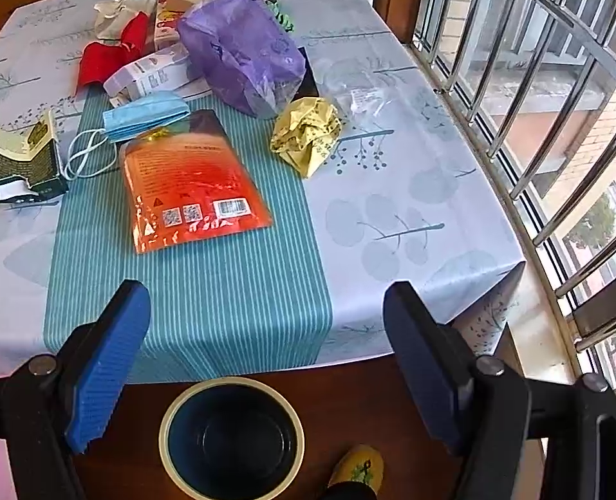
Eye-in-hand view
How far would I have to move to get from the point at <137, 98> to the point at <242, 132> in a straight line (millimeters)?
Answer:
Roughly 130mm
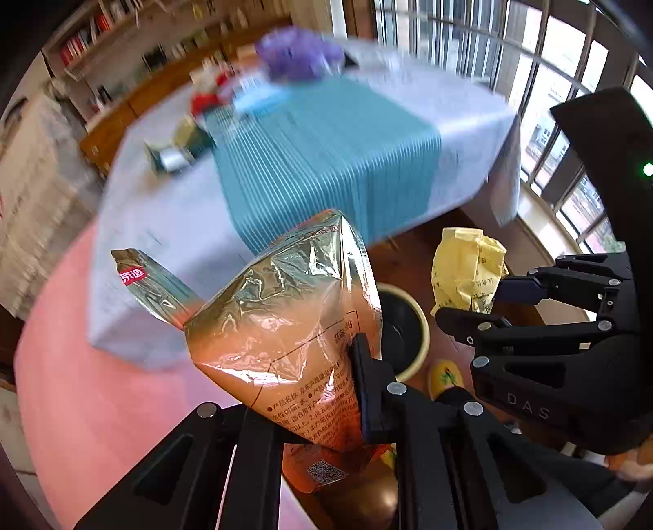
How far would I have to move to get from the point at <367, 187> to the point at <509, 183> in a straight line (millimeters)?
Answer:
Roughly 296mm
